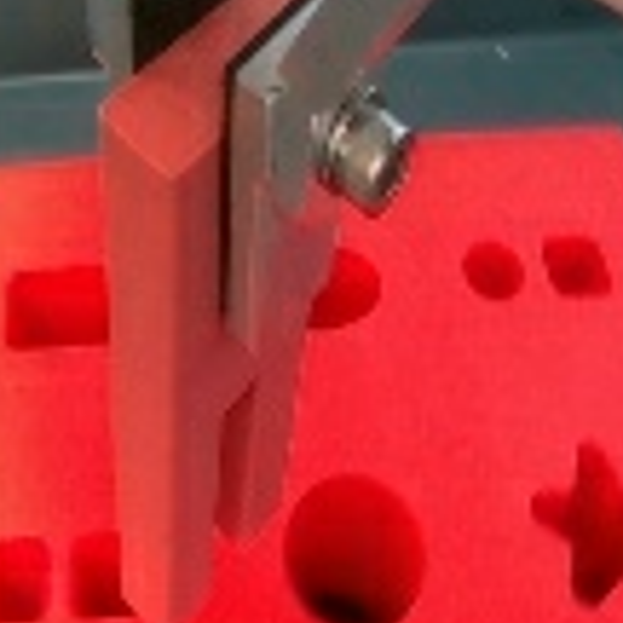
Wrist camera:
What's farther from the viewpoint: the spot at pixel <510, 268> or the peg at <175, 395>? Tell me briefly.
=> The spot at pixel <510, 268> is the farther one.
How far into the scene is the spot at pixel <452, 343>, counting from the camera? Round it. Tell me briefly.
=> I'd estimate 27 cm.
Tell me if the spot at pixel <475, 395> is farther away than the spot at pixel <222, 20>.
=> yep
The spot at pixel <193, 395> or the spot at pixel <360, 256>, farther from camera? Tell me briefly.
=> It would be the spot at pixel <360, 256>.
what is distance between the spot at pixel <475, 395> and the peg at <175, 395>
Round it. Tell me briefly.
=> That's roughly 13 cm.
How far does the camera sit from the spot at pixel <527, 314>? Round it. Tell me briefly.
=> 27 cm, roughly.
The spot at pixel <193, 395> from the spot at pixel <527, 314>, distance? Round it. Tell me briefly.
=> My estimate is 15 cm.
